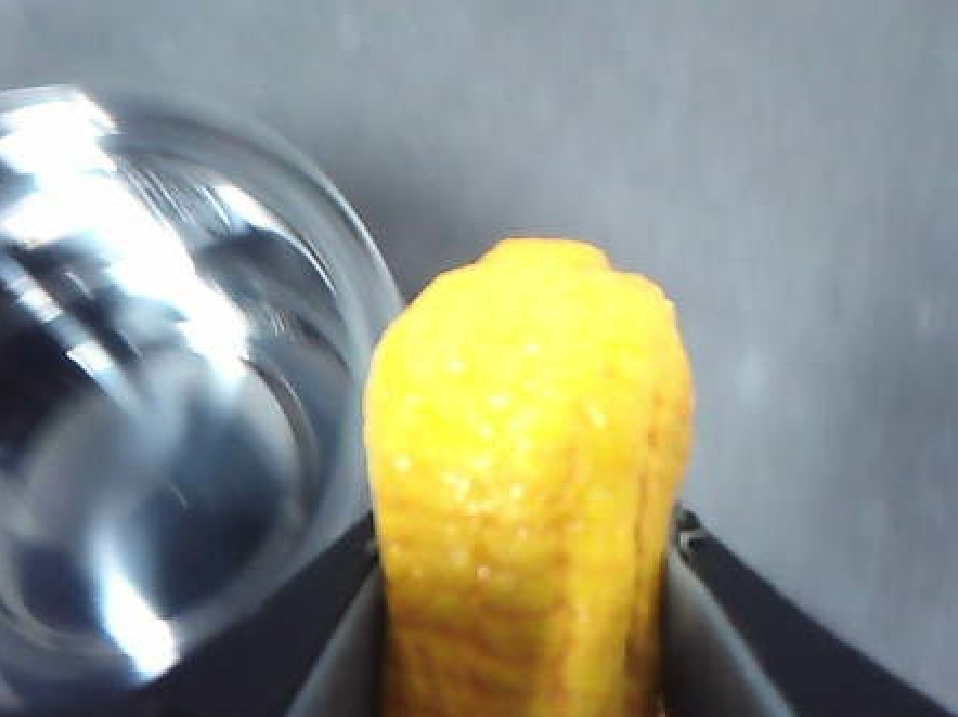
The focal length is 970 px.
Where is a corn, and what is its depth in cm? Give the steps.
Location: (532, 386)
Opposite edges: (382, 552), (664, 552)
Size in the image = 664 - 382 = 282 px
Physical size ≈ 3.1 cm
Distance = focal length * physical size / size in the image = 970 * 3.1 / 282 = 10.7 cm
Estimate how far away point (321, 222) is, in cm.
32.6
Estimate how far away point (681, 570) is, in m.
0.11
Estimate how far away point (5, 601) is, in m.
0.36
